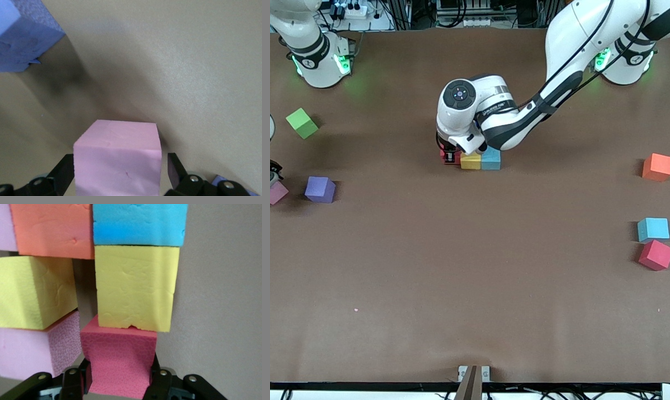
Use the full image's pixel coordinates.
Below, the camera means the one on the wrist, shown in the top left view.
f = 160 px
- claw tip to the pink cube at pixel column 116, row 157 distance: 0.061 metres
